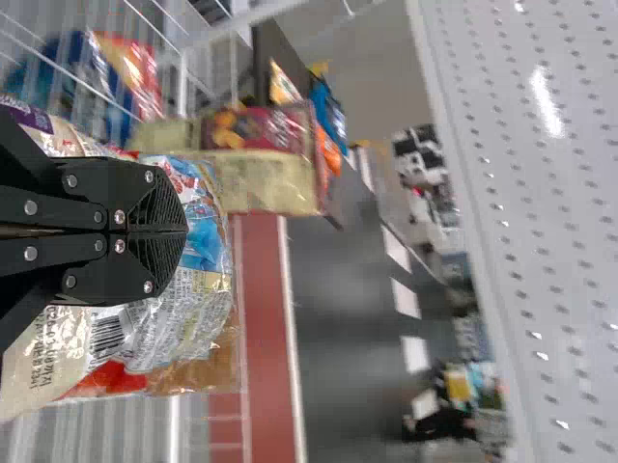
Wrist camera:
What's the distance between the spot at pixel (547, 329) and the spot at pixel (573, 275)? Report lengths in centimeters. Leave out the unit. 4.8
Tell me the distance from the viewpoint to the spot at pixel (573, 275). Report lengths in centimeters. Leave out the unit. 30.0
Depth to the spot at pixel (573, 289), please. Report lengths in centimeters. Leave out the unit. 29.7
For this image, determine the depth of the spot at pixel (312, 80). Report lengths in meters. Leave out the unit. 1.829
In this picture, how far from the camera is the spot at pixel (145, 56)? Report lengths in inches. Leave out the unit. 20.9
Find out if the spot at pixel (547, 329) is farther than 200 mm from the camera yes
